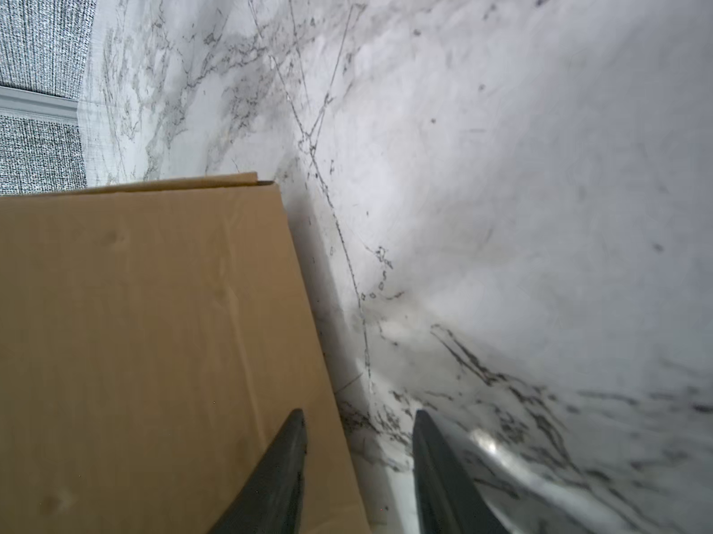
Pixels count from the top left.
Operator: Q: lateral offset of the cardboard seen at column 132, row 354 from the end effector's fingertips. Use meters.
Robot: left: 0.064 meters
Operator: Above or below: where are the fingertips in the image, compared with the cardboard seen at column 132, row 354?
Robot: below
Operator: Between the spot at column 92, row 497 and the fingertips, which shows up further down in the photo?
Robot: the spot at column 92, row 497
